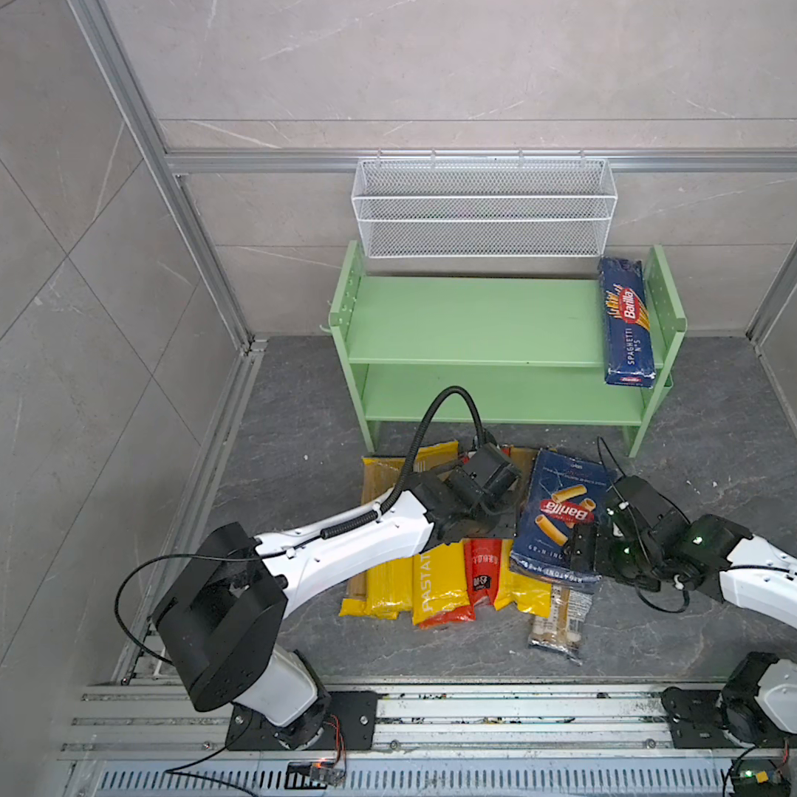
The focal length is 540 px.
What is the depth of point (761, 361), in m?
1.251
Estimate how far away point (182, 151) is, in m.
0.928
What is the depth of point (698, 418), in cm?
108.9
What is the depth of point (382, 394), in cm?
97.3
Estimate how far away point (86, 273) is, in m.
0.764
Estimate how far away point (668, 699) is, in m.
0.764
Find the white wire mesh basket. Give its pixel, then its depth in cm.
(395, 217), 95.2 cm
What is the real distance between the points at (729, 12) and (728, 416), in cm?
70.0
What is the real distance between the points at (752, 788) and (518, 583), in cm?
40.1
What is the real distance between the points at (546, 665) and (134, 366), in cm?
81.4
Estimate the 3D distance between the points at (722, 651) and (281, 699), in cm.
63.3
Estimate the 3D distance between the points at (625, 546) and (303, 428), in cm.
66.2
